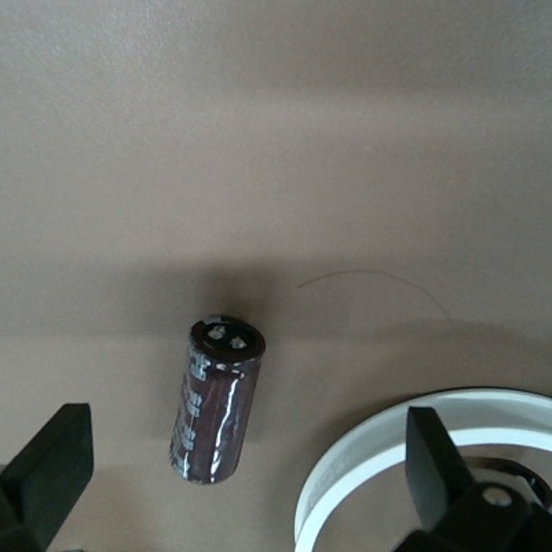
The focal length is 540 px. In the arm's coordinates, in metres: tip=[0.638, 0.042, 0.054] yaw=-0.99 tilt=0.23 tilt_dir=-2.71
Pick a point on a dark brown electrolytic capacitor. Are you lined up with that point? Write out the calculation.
Dark brown electrolytic capacitor: pixel (216, 398)
Going straight down, the gripper lands at: (258, 367)
Error right in the image ≈ -0.015 m
Error up in the image ≈ -0.010 m
Image right, in the arm's axes = (cos(yaw), sin(yaw)) = (cos(-0.99), sin(-0.99)) = (0.549, -0.836)
Image up, in the arm's axes = (-sin(yaw), cos(yaw)) = (0.836, 0.549)
Move = error right · image right + error up · image up = -0.015 · (0.549, -0.836) + (-0.010) · (0.836, 0.549) = (-0.017, 0.007) m
Target = tip + move = (0.638, 0.042) + (-0.017, 0.007) = (0.621, 0.049) m
Length of the move = √((-0.017)² + 0.007²) = 0.018 m
Lined up (within 0.02 m)? 0.018 < 0.02, so yes
